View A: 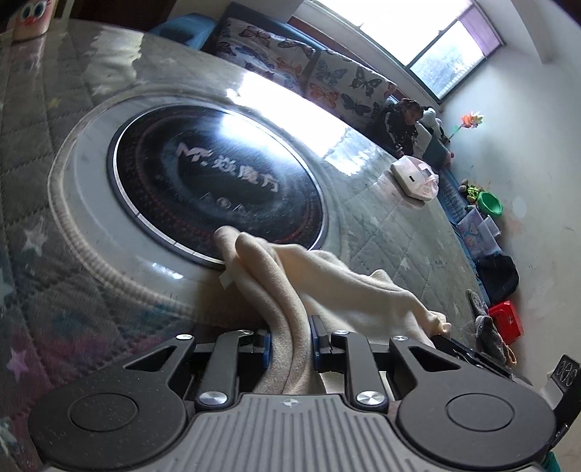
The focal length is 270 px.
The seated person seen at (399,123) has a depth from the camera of 169.5 cm.
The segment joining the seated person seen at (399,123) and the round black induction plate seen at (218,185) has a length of 191.7 cm.
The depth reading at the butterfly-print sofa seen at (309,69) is 148.0 cm.
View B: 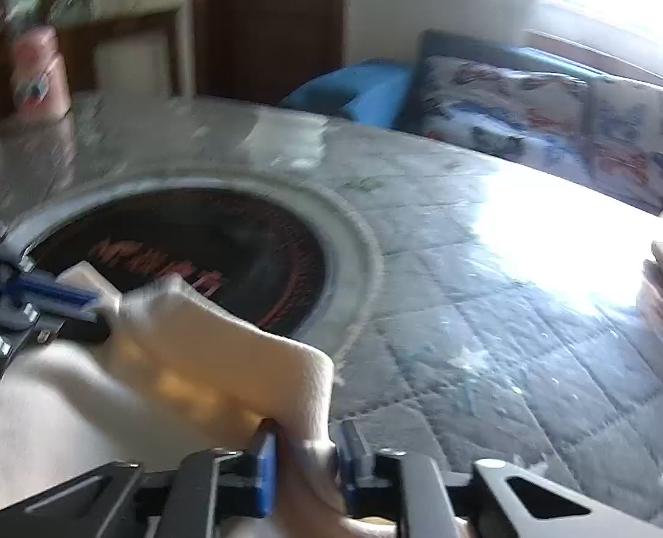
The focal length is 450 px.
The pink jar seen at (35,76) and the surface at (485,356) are 69.2 cm apart.
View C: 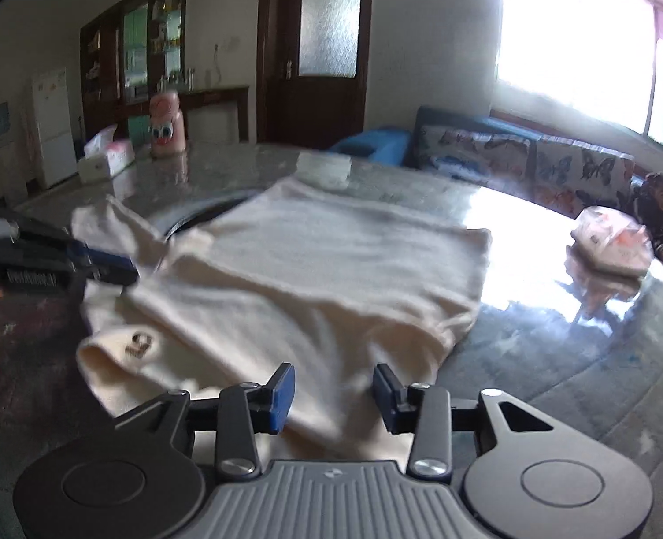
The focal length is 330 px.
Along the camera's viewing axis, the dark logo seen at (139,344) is 17.3 cm out.
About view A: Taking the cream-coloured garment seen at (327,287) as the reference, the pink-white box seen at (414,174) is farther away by 32.0 cm.
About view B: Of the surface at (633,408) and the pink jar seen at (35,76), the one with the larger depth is the pink jar seen at (35,76).
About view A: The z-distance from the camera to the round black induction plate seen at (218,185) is 23.4 cm.
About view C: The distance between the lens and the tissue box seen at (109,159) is 52.1 cm.
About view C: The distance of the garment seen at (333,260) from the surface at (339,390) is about 14.5 cm.
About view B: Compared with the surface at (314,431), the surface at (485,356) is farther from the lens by 9.8 cm.
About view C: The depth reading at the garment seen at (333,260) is 29.5 cm.
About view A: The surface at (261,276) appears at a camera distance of 14.6 cm.
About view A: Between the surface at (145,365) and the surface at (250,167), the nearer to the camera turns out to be the surface at (145,365).
